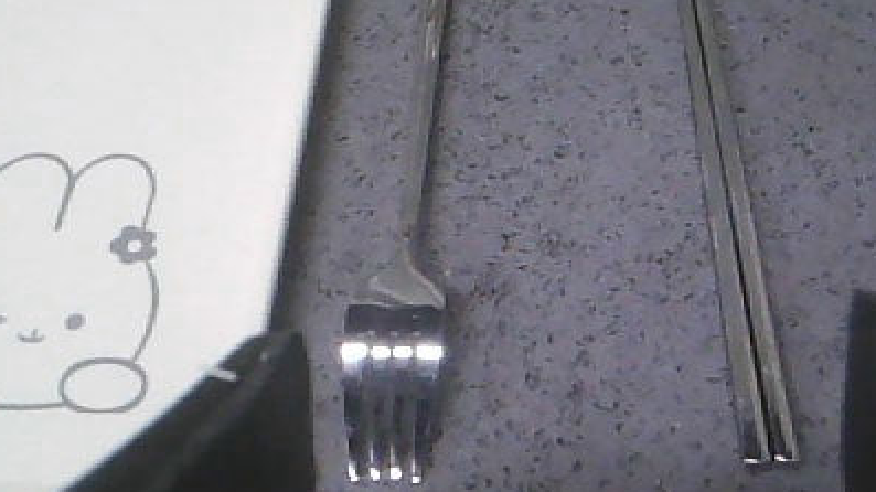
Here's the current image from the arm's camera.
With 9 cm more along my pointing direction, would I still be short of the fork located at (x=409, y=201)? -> Yes.
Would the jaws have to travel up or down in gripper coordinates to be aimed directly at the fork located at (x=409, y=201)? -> Move the gripper down.
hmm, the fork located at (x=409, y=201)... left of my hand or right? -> The answer is left.
